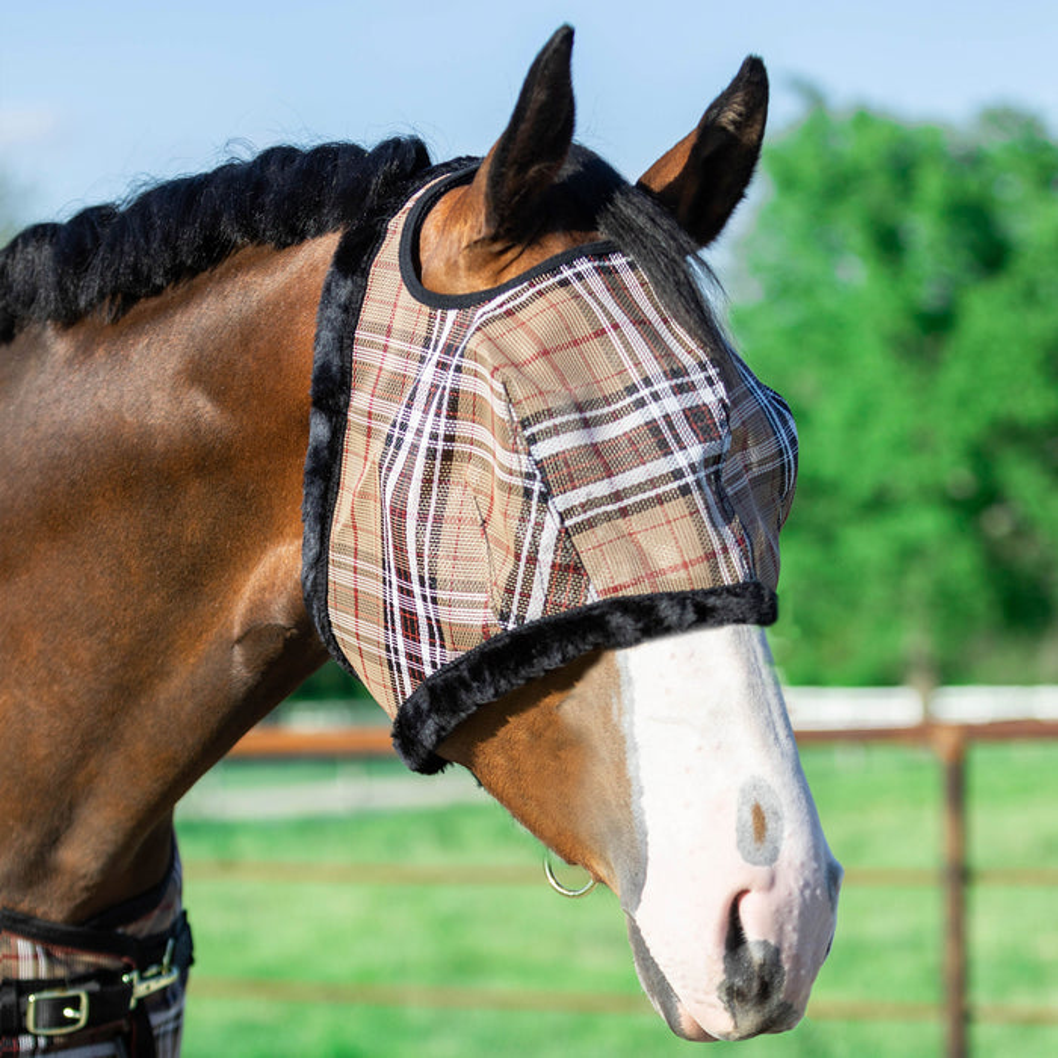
Query: What is the depth value of the metal buckle at (151,977)? I need it in metres.
Result: 1.58
Query: For pixel (180,259) and the plaid fly mask at (528,475), which is farther from the camera?
Result: pixel (180,259)
Query: Which one is farther, camera-wise: pixel (511,670) or pixel (46,699)?
Result: pixel (46,699)
Query: Tell me the distance from the viewpoint to pixel (349,408). I need it in metres.
Result: 1.40
